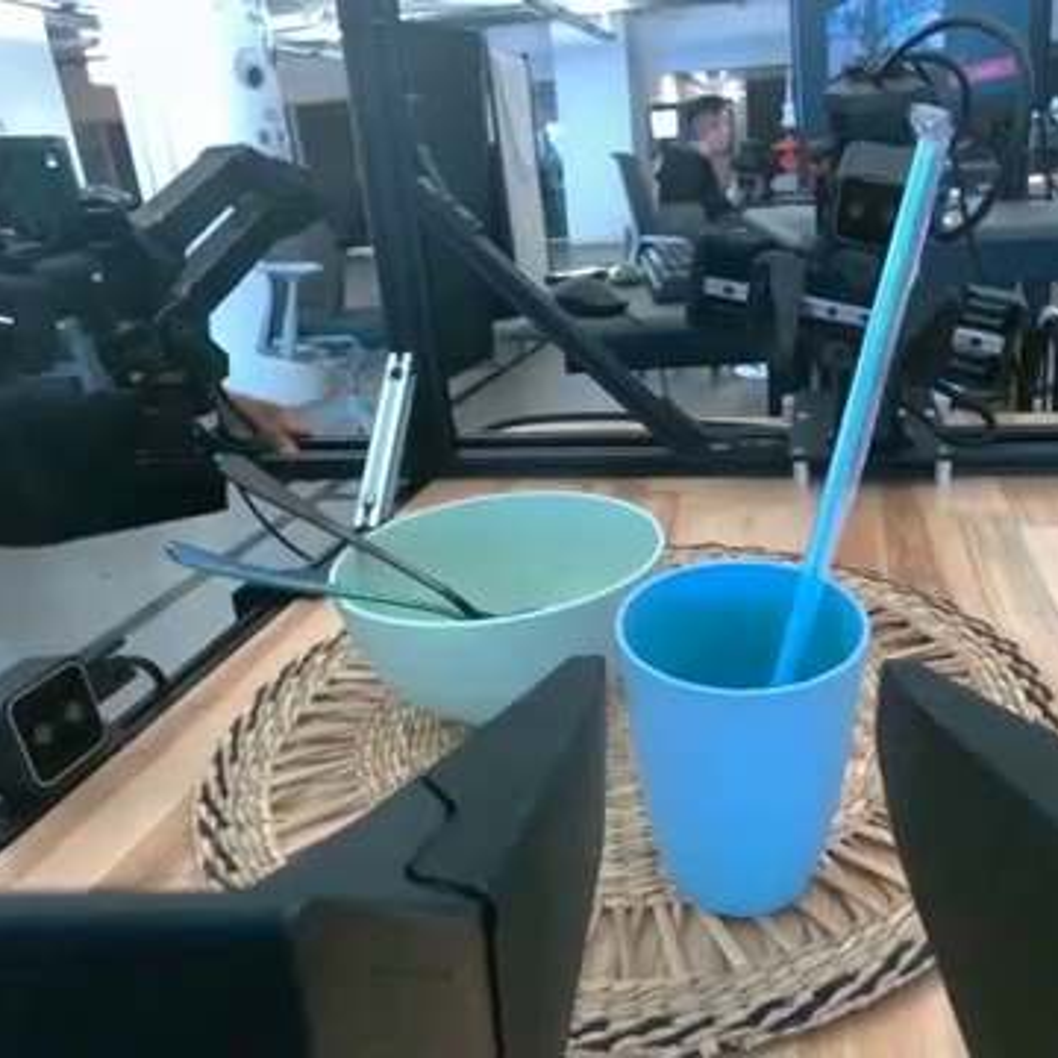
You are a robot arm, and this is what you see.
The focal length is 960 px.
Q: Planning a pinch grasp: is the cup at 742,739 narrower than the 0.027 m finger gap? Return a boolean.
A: False
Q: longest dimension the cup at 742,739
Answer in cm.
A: close to 11.8 cm
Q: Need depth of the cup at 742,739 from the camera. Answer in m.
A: Roughly 0.273 m from the viewpoint.
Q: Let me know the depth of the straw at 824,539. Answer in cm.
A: It's 29.2 cm away.
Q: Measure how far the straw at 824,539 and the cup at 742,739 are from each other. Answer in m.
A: The distance is about 0.066 m.
